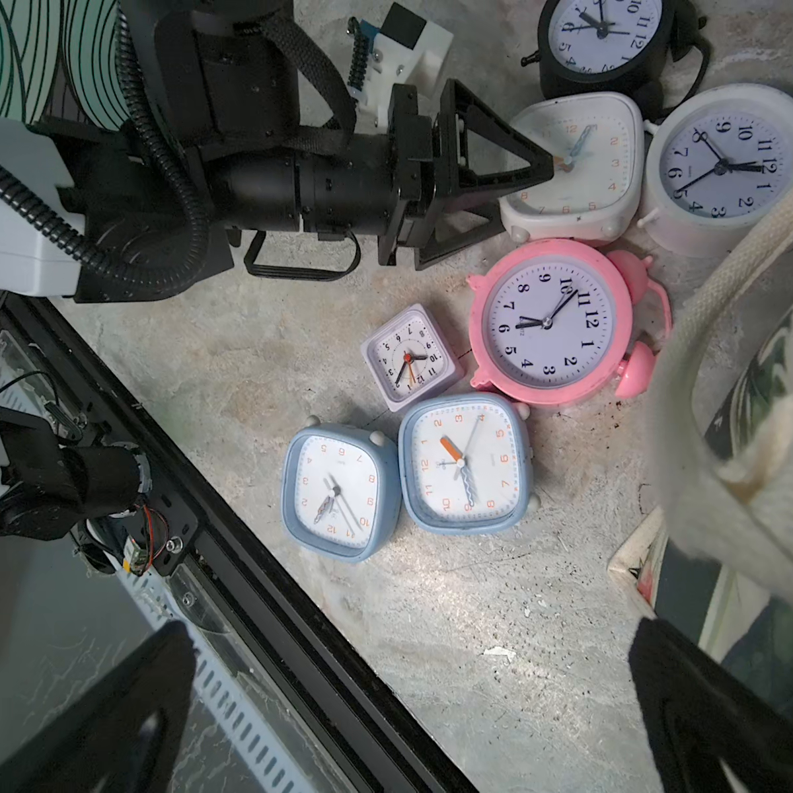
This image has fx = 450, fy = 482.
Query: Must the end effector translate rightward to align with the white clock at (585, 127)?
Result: Yes
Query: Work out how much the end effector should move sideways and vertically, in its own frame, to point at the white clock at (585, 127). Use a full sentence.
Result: The sideways and vertical offset from the gripper's axis to the white clock at (585, 127) is 12.3 cm to the right and 10.3 cm up.
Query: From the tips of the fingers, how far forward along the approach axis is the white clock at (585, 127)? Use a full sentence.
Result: The axial distance from the jaws to the white clock at (585, 127) is 29.3 cm.
